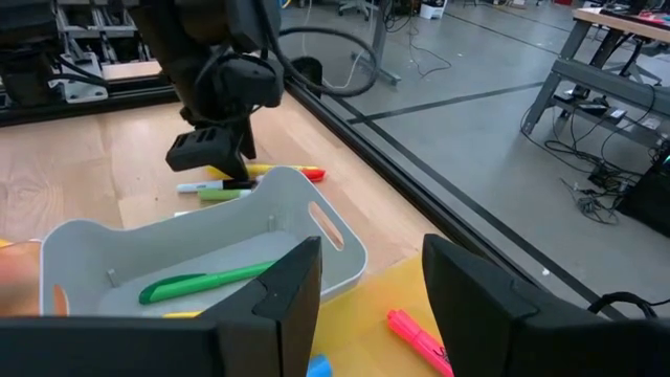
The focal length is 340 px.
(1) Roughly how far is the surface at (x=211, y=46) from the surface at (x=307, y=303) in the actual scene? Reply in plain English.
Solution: That's roughly 29.7 centimetres.
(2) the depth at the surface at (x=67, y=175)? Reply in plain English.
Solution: That's 38.8 centimetres.
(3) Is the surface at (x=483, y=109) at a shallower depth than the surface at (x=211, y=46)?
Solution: No
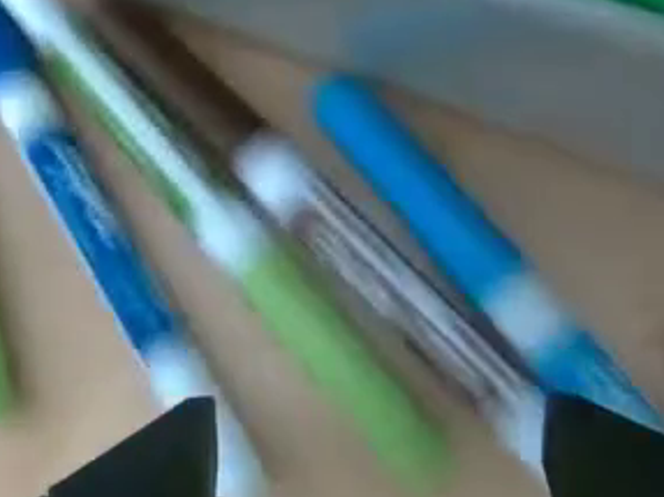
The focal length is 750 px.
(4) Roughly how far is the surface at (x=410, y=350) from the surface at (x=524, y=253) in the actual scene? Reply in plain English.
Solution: That's roughly 2.5 centimetres.
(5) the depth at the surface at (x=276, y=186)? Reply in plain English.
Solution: That's 13.5 centimetres.
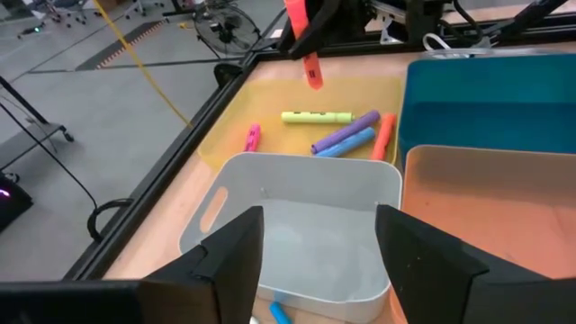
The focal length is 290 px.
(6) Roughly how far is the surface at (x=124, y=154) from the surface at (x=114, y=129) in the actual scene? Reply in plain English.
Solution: That's roughly 43.4 centimetres.
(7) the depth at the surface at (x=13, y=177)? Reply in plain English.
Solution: That's 217.2 centimetres.
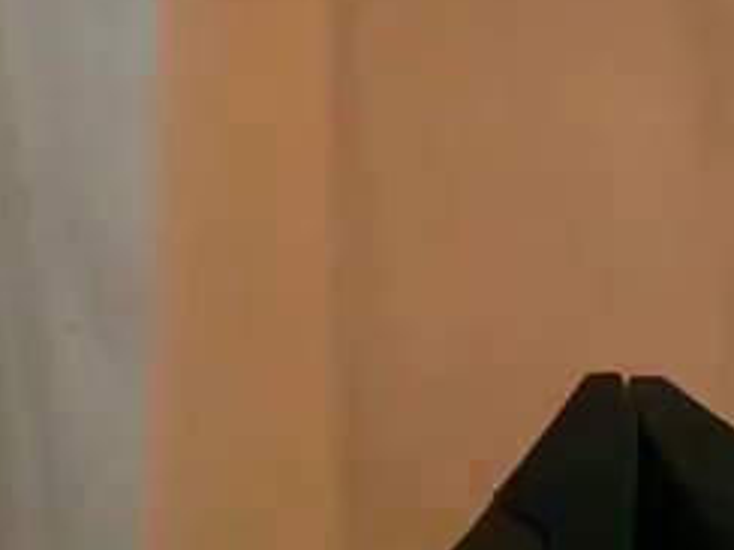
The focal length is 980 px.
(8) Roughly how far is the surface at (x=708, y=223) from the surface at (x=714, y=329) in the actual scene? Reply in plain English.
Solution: That's roughly 1.8 centimetres.
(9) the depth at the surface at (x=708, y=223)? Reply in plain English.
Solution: That's 16.2 centimetres.
